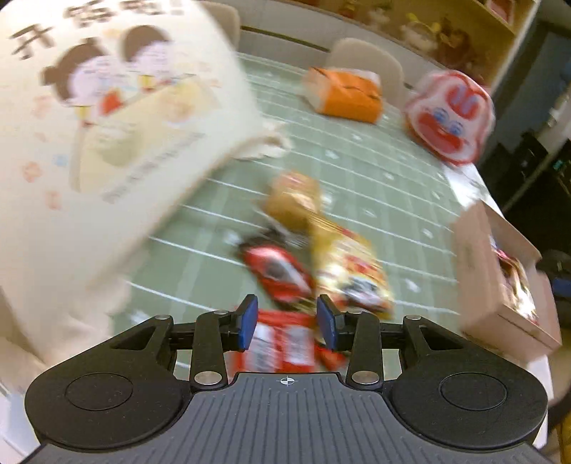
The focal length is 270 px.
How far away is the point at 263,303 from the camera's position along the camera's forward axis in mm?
219

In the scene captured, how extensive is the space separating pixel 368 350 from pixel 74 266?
0.619 feet

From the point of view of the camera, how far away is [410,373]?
5.8 cm

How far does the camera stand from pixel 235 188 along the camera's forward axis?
290 mm

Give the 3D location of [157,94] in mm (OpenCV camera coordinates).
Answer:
(-110, -122, 185)

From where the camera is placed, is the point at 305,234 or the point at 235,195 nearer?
the point at 305,234

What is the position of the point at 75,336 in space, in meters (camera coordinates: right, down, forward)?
(-0.156, 0.074, 0.141)

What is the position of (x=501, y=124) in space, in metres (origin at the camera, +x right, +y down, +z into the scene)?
(2.423, -1.261, 2.043)

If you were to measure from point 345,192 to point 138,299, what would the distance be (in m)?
0.273

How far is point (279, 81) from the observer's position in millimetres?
523

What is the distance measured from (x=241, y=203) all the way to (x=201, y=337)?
211mm

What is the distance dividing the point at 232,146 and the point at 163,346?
250mm

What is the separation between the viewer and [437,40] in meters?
1.033

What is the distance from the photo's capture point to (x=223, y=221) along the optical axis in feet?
0.845

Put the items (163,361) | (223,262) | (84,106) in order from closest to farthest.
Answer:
1. (163,361)
2. (84,106)
3. (223,262)

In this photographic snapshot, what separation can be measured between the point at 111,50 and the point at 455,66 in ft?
5.792

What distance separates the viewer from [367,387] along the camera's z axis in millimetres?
57

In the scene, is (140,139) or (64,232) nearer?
(64,232)

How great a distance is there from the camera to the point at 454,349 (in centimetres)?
6.5

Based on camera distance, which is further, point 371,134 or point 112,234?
point 371,134

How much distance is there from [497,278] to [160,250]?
1.160ft

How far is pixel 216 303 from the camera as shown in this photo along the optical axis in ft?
0.680

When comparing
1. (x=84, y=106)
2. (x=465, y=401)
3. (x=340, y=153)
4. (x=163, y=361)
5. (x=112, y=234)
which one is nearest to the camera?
(x=465, y=401)
